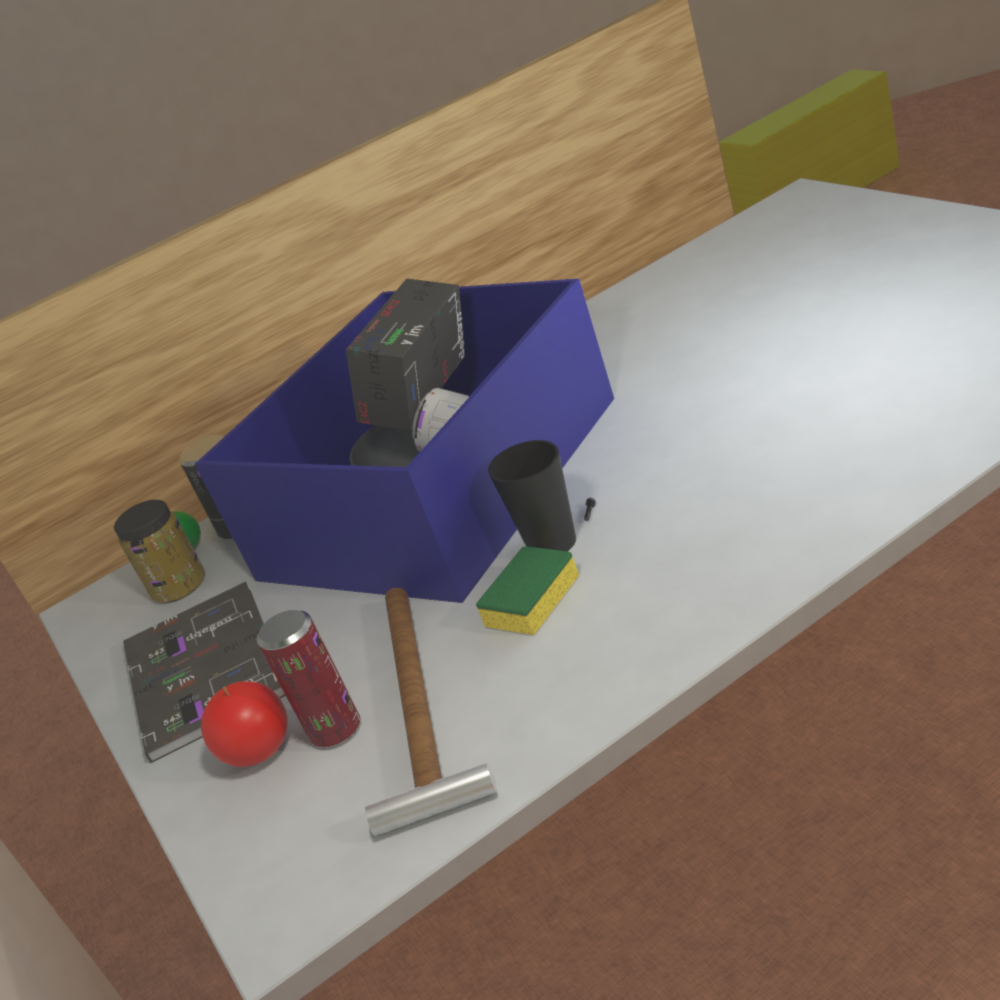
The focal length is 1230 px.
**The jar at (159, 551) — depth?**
1.43 m

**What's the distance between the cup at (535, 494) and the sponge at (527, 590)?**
0.10 m

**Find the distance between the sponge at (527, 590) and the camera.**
1.22 m

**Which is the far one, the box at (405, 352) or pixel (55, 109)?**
pixel (55, 109)

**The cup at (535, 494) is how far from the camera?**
1.26 m

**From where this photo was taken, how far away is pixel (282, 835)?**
1.09 m

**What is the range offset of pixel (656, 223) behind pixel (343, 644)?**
0.81 m

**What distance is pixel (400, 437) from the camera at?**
1.57 m

